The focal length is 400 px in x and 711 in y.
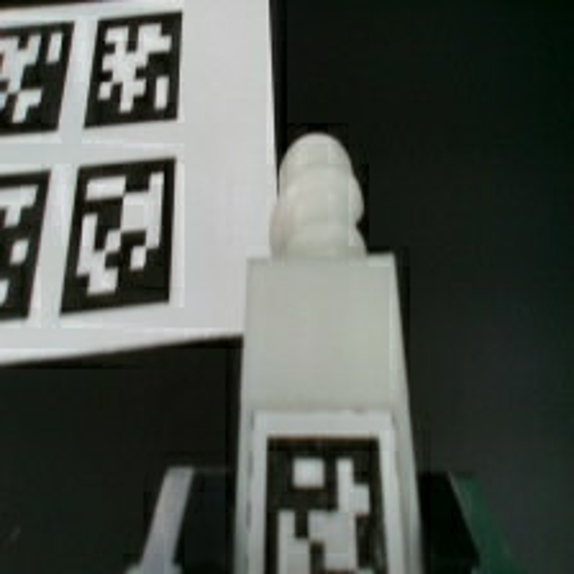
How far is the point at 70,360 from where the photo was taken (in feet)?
0.553

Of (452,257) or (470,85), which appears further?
(470,85)

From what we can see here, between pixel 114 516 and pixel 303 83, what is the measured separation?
0.483ft

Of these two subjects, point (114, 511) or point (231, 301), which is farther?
point (231, 301)

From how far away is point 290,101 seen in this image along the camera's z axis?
0.214m

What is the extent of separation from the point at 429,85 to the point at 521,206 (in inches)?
2.28

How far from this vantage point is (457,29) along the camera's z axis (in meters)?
0.231

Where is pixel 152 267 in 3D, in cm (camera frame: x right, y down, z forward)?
(-6.2, -0.4, 18.2)

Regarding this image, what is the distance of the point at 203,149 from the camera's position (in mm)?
203

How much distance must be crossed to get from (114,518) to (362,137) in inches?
5.83

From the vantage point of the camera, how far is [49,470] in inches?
6.13

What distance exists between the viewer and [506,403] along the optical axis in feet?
0.542

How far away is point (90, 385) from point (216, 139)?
0.087 m

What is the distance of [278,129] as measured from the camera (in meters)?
0.208

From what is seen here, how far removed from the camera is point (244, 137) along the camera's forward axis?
20.6cm

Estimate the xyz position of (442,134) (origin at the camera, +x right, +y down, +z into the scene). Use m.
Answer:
(0.077, -0.043, 0.208)

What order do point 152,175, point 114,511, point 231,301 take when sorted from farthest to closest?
1. point 152,175
2. point 231,301
3. point 114,511

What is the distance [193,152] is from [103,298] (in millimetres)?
58

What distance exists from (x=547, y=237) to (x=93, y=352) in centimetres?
20.5

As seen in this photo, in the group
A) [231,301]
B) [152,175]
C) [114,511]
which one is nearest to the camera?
[114,511]

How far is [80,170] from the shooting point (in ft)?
0.650

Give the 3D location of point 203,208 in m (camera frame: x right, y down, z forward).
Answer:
(-0.042, -0.020, 0.192)
